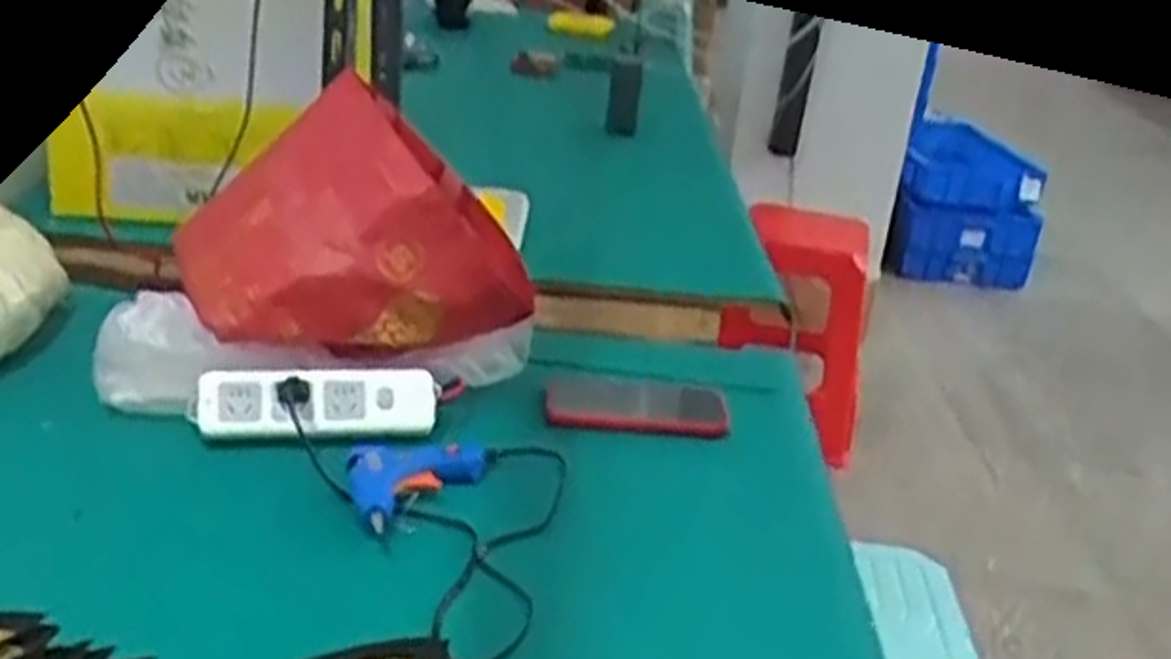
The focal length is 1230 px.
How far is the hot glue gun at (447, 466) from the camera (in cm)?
96.5
